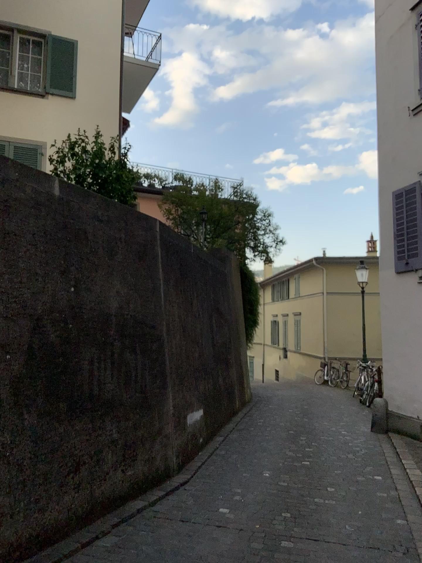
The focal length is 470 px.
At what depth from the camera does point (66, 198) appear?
12.6 feet

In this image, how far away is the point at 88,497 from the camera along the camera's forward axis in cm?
364

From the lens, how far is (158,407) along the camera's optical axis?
4852 mm

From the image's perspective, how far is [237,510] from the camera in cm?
403

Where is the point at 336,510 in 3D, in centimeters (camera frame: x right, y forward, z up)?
(108, 411, -201)

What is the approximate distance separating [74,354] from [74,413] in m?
0.45

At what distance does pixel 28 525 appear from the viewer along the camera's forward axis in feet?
9.98

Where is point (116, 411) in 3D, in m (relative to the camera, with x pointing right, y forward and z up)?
(-0.84, 4.17, -1.16)

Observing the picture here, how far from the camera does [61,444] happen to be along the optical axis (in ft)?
11.3

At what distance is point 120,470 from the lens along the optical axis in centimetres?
410

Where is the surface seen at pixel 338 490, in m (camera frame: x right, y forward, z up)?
(1.24, 4.61, -2.06)

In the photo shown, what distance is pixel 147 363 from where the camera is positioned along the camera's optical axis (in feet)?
15.6

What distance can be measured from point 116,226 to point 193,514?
2619 mm

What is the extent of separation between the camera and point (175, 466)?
498cm

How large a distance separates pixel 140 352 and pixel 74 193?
165 centimetres
